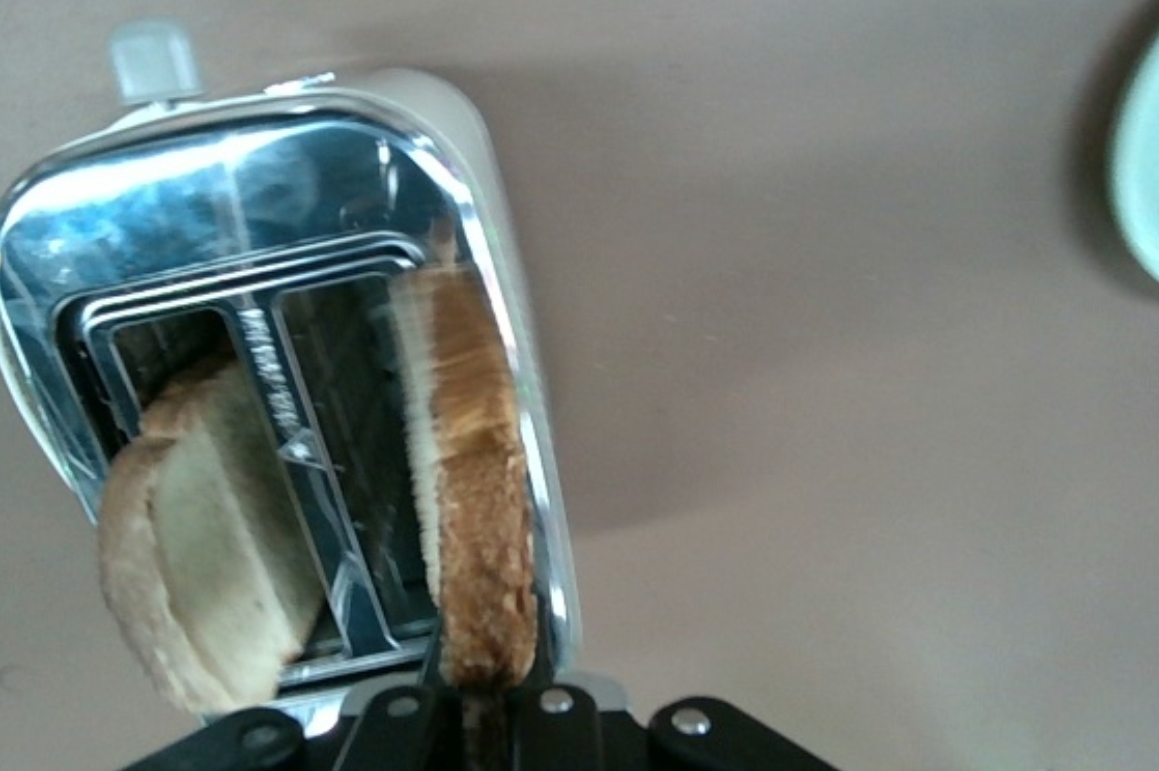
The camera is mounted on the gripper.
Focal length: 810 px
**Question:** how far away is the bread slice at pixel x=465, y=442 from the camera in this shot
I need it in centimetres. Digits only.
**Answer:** 13.3

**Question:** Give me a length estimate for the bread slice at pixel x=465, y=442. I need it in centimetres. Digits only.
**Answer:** 7.6

